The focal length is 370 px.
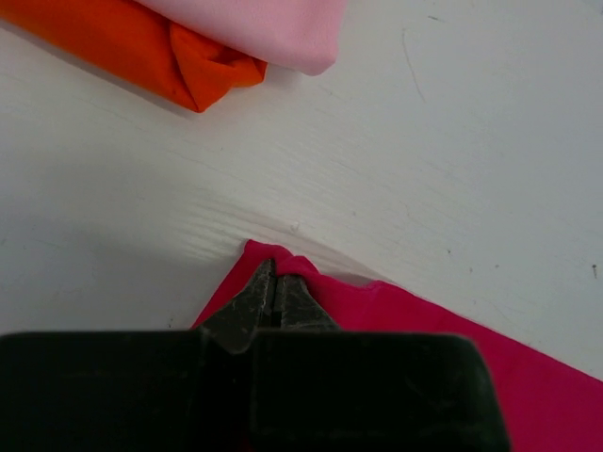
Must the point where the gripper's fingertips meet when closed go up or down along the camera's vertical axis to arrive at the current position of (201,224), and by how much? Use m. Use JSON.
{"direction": "up", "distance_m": 0.019}

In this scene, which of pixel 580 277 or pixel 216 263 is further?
pixel 580 277

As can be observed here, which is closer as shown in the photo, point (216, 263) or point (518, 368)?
point (216, 263)

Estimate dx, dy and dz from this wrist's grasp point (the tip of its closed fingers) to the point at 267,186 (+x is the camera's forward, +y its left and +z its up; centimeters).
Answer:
(1.9, 0.7, 3.6)

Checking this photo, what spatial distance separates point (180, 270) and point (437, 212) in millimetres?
137

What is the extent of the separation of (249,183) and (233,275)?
4.2cm

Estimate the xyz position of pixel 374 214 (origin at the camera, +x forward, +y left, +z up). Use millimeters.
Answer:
(188, -41, 8)

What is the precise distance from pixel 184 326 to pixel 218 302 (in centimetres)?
1.7

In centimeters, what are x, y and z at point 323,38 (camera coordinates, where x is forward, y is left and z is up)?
(14.0, -1.1, 7.3)

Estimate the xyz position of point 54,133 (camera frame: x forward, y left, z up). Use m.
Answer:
(0.140, 0.092, 0.037)

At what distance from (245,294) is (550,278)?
0.217 m

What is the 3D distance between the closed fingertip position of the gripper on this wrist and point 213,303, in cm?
3.4

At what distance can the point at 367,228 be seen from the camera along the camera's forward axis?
7.34 inches

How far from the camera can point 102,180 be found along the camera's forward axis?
145mm

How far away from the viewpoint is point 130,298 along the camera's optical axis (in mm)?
148

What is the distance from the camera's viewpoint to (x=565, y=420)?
23.4cm

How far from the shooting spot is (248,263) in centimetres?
16.1

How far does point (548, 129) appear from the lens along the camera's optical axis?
234 mm

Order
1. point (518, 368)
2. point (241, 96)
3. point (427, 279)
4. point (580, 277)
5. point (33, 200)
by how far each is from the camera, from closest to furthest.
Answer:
point (33, 200) → point (241, 96) → point (427, 279) → point (518, 368) → point (580, 277)

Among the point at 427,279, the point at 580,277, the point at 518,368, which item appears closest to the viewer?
the point at 427,279

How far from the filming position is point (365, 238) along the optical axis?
0.610 feet

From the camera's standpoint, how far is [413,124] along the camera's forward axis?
198 mm

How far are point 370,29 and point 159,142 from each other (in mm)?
122

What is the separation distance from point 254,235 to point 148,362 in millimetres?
134

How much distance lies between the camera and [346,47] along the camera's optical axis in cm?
18.4

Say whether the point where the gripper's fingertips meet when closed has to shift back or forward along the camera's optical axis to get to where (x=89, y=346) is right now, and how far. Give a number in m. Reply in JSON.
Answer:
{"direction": "back", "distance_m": 0.116}

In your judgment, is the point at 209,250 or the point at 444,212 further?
the point at 444,212
